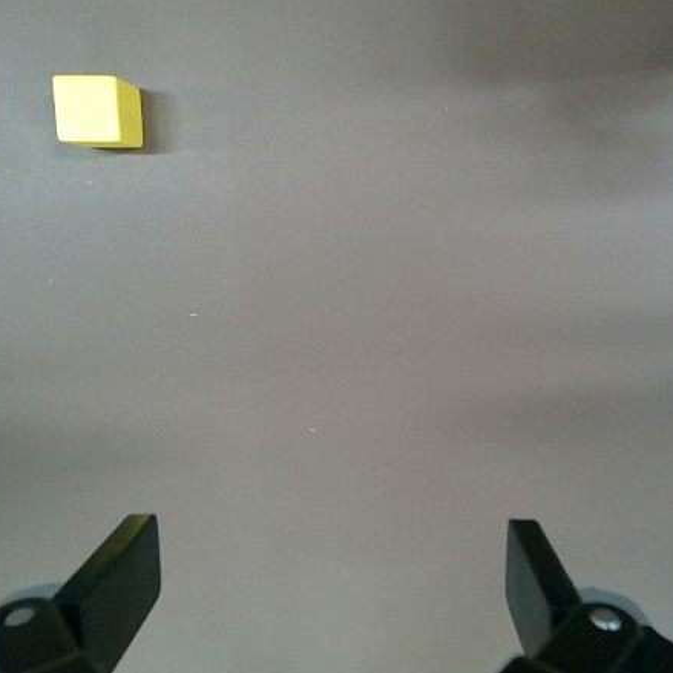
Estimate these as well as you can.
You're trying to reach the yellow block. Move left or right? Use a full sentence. To bring the tool in line with the yellow block, nudge it left.
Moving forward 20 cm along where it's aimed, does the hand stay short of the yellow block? Yes.
